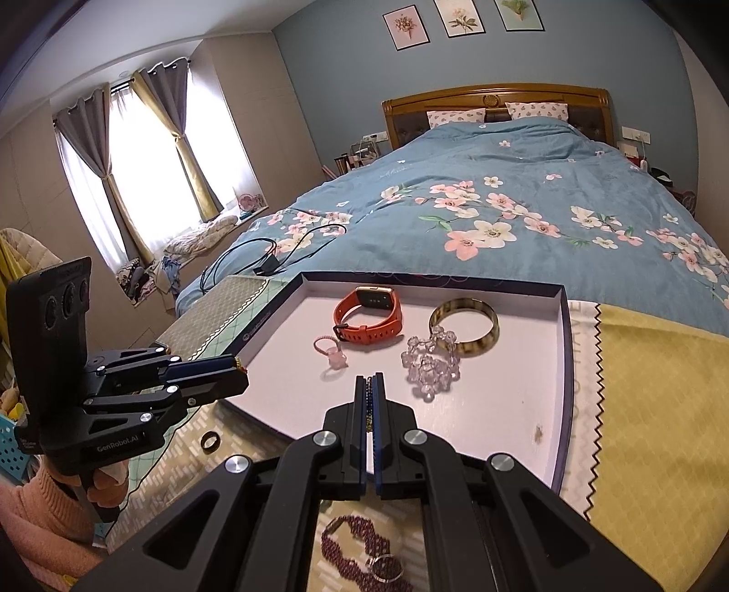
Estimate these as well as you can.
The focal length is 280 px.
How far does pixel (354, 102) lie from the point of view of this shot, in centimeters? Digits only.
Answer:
202.5
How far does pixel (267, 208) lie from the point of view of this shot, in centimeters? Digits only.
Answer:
233.0
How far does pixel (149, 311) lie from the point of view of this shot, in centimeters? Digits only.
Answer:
160.8
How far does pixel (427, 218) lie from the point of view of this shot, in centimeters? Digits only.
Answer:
54.2
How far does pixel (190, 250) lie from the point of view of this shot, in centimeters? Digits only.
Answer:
183.0
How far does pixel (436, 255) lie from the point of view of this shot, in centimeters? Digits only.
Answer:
46.3
